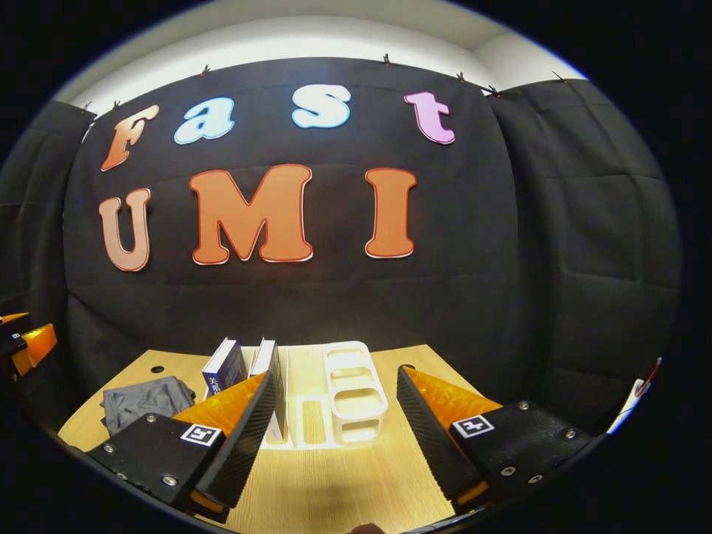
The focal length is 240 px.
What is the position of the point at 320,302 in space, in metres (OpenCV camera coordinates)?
(-0.111, 0.125, 0.729)

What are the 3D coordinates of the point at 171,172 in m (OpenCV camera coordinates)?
(-0.610, -0.378, 0.564)

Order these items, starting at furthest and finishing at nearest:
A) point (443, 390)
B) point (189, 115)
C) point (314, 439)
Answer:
point (189, 115)
point (314, 439)
point (443, 390)

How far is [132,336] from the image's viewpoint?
59.9 centimetres

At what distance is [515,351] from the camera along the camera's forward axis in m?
0.843

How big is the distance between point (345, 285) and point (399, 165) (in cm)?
49.3

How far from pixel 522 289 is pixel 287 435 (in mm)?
999

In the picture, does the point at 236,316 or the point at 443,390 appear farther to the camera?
the point at 236,316

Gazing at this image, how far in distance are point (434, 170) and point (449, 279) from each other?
0.446 metres

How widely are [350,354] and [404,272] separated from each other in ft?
1.235

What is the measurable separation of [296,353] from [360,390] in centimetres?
18.4

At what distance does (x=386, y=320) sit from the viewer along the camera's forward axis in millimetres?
779

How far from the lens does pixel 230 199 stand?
0.631m

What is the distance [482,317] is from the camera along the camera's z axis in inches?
33.53

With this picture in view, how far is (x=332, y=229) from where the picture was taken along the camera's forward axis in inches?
27.96

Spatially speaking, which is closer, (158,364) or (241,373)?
(241,373)

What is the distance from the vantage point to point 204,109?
574mm

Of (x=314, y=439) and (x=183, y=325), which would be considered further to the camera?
(x=183, y=325)

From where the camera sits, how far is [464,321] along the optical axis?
0.840 m

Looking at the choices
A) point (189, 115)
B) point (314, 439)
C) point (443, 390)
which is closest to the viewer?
point (443, 390)

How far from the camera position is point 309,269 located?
2.324 ft

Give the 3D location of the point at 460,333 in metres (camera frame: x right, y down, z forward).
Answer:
(0.419, 0.290, 0.844)

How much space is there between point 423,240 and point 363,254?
21.4cm
